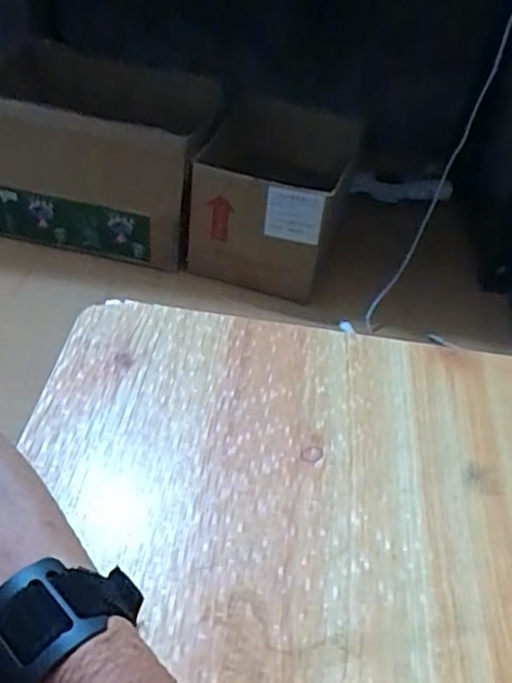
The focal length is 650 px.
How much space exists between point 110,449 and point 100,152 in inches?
38.77

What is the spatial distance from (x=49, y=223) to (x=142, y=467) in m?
1.130

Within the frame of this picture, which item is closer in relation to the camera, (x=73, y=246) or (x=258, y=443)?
(x=258, y=443)

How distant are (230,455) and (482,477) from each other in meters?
0.138

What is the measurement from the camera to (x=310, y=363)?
1.329 feet

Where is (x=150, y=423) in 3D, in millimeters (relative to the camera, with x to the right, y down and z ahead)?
(-57, 45, 355)

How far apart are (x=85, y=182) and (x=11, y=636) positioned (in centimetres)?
115.9

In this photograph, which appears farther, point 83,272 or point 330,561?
point 83,272

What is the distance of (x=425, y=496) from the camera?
34.3 centimetres

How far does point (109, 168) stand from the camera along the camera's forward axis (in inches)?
48.13

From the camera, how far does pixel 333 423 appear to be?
0.370m

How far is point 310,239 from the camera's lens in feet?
4.015

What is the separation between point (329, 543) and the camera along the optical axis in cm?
31.6

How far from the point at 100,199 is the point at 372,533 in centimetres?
110.6

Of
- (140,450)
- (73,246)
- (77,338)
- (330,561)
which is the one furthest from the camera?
(73,246)

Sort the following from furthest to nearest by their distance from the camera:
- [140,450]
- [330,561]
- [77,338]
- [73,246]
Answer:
1. [73,246]
2. [77,338]
3. [140,450]
4. [330,561]

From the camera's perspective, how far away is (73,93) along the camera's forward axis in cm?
143.9

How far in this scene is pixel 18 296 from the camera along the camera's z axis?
1537mm

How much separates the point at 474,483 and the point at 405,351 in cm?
10.1

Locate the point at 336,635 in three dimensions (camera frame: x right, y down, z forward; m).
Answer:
(0.035, 0.127, 0.281)

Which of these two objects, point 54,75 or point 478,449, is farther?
point 54,75

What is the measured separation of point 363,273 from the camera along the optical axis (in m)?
1.225

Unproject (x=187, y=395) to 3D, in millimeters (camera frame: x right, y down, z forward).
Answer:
(-39, 31, 375)
